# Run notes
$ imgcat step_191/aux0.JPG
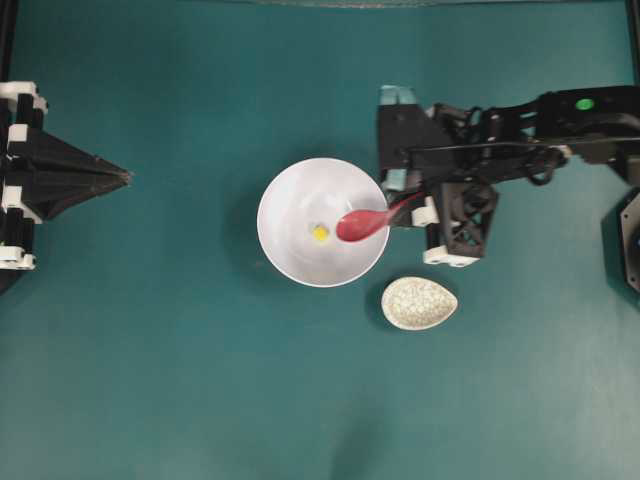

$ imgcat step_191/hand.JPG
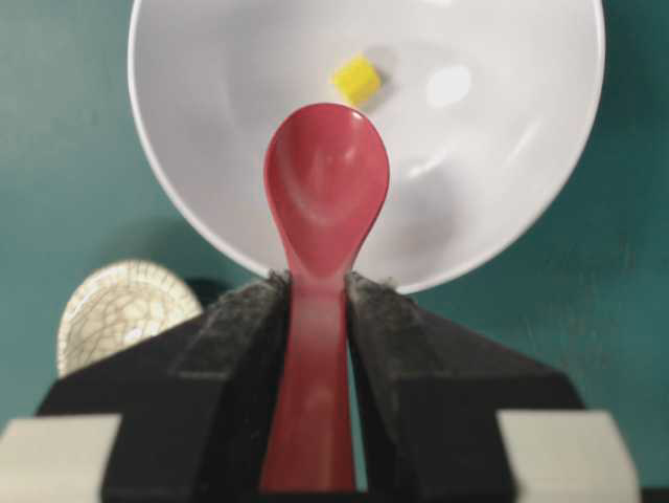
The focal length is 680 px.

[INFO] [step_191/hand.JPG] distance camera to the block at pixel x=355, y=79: 25 cm
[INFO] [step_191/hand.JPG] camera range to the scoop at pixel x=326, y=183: 18 cm
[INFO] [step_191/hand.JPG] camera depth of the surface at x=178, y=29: 24 cm
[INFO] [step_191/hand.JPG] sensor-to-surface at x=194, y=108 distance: 24 cm
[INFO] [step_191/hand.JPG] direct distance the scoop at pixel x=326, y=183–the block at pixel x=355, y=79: 8 cm
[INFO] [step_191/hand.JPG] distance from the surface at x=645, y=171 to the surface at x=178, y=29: 19 cm
